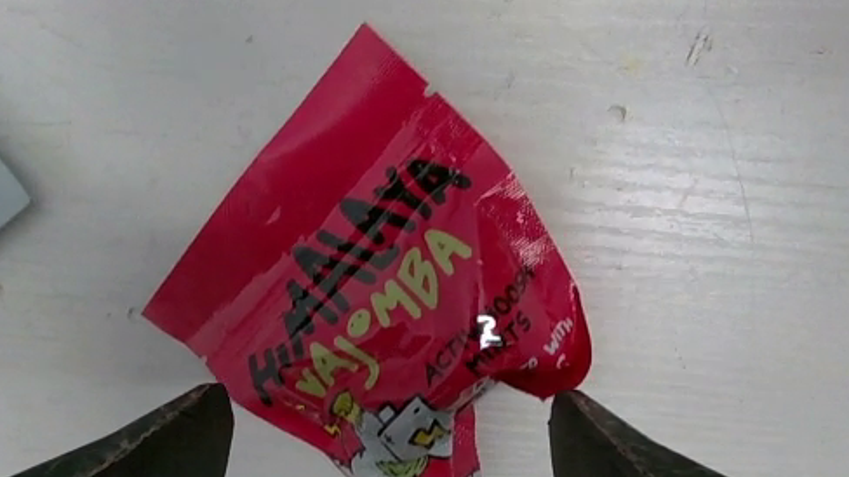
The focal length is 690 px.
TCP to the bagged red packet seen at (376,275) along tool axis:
2 cm
